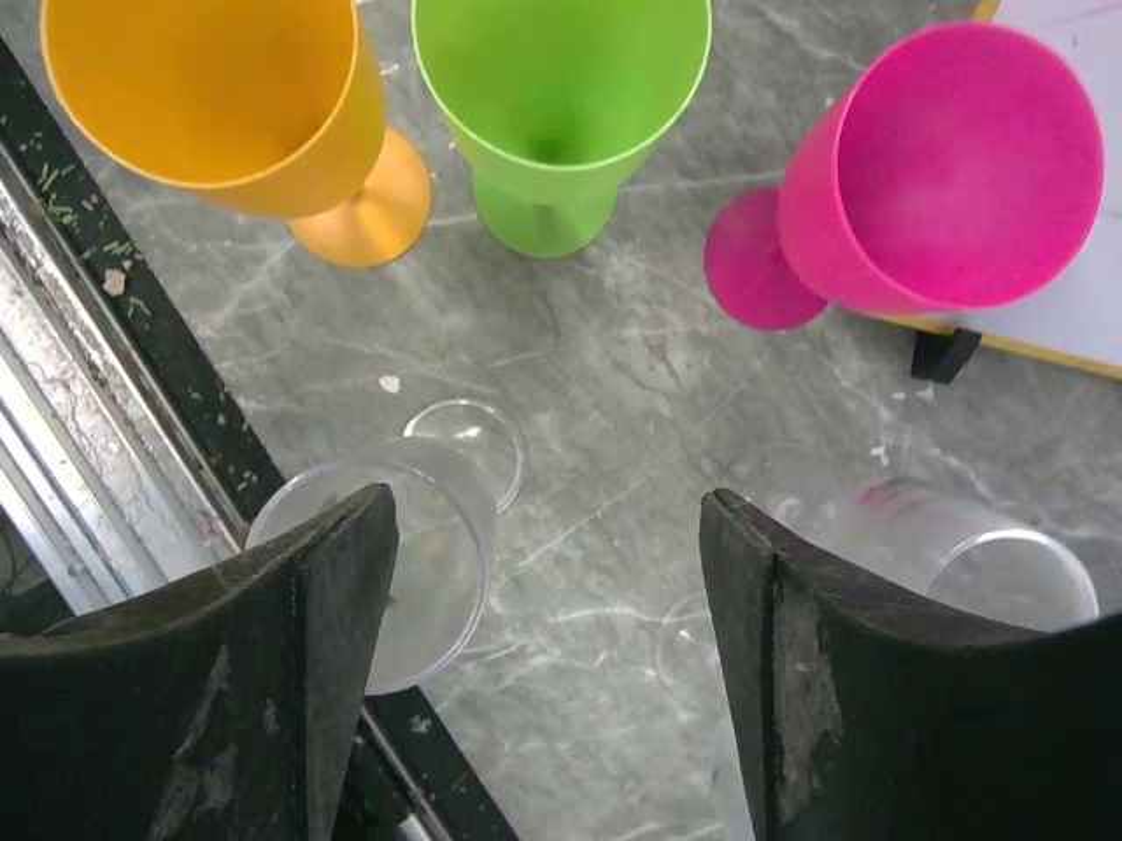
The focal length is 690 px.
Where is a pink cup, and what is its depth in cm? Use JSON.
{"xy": [944, 188], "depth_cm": 26.3}
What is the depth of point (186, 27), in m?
0.220
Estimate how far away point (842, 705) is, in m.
0.075
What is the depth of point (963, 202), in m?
0.257
